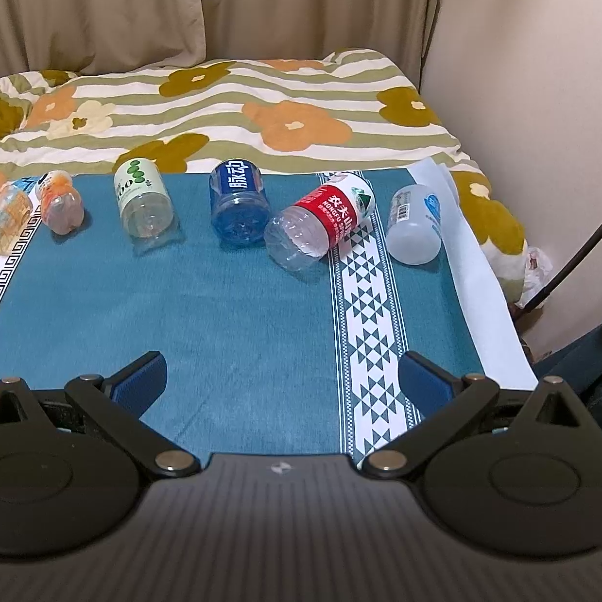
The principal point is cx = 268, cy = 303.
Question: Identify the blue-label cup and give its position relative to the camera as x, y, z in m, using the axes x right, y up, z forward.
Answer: -0.042, 0.065, 0.360

